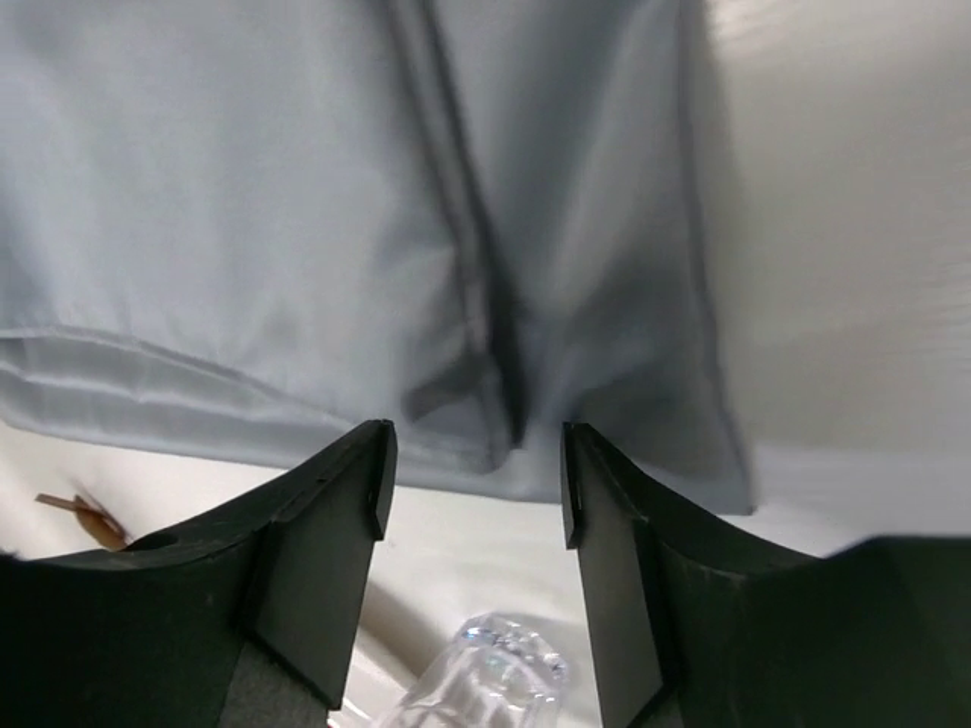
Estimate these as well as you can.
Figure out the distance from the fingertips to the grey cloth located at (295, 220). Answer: ~7.8 centimetres
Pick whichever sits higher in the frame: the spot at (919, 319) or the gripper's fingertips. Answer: the spot at (919, 319)
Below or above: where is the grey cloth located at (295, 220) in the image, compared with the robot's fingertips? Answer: above
